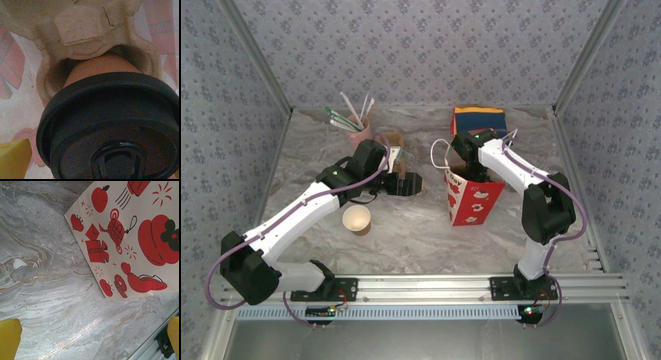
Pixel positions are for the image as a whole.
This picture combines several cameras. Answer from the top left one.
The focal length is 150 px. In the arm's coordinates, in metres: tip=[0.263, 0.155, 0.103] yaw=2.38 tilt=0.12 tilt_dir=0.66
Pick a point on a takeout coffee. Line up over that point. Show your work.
Takeout coffee: at (112, 108)
Spot straight below the gripper: (99, 144)
Error right in the image ≈ 0.006 m
Error up in the image ≈ 0.039 m
Image right, in the arm's axes = (cos(yaw), sin(yaw)) = (cos(2.38), sin(2.38)) = (-0.724, 0.690)
Image up, in the arm's axes = (-sin(yaw), cos(yaw)) = (-0.690, -0.724)
Move = error right · image right + error up · image up = 0.006 · (-0.724, 0.690) + 0.039 · (-0.690, -0.724) = (-0.031, -0.024) m
Target = tip + move = (0.263, 0.155) + (-0.031, -0.024) = (0.232, 0.131) m
Distance to move = √((-0.031)² + (-0.024)²) = 0.039 m
Lined up already (within 0.02 m)? 0.039 ≥ 0.02, so no
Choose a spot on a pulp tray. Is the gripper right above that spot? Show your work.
Pulp tray: at (83, 26)
Spot straight below the gripper: (99, 144)
Error right in the image ≈ -0.011 m
Error up in the image ≈ 0.064 m
Image right, in the arm's axes = (cos(yaw), sin(yaw)) = (cos(2.38), sin(2.38)) = (-0.724, 0.690)
Image up, in the arm's axes = (-sin(yaw), cos(yaw)) = (-0.690, -0.724)
Move = error right · image right + error up · image up = -0.011 · (-0.724, 0.690) + 0.064 · (-0.690, -0.724) = (-0.036, -0.054) m
Target = tip + move = (0.263, 0.155) + (-0.036, -0.054) = (0.227, 0.101) m
Distance to move = √((-0.036)² + (-0.054)²) = 0.065 m
Lined up (within 0.02 m)? 0.065 ≥ 0.02, so no
